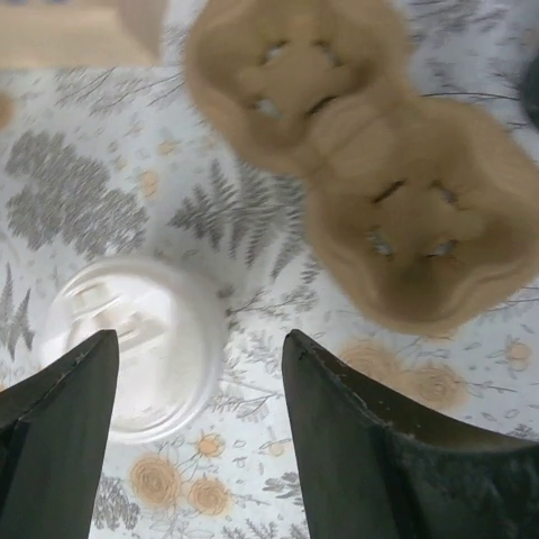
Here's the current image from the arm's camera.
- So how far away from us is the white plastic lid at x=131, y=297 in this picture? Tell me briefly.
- 8.6 in from the camera.
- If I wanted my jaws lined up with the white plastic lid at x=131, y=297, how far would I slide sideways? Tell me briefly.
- Maybe 1.2 in left.
